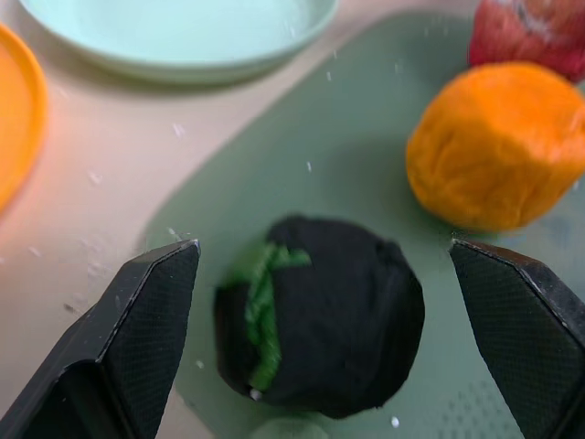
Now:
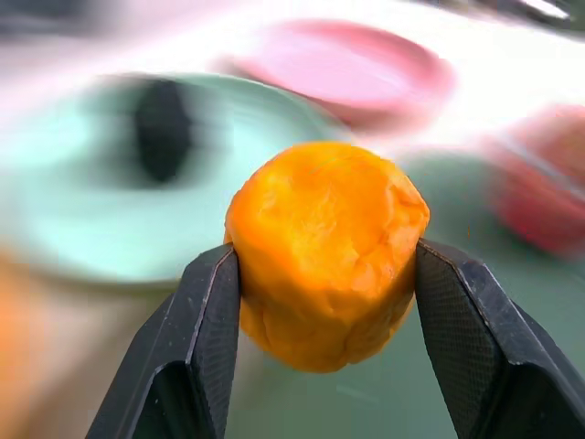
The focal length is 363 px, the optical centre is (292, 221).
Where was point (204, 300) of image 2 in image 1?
on the gripper
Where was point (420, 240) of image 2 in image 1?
on the gripper
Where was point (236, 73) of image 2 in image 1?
out of view
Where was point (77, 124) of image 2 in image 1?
out of view
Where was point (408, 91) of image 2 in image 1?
out of view
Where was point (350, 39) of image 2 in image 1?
out of view
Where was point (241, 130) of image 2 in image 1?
out of view
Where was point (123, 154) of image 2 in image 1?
out of view
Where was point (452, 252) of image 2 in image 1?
on the gripper
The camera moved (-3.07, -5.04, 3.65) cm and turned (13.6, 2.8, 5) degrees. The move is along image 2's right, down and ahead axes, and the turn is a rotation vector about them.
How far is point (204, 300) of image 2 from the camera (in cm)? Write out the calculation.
In image 1: it moves with the camera, so can't triangulate
Depth by eye: about 7.0 cm
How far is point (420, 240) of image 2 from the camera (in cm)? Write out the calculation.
In image 1: it moves with the camera, so can't triangulate
Depth by eye: about 9.8 cm
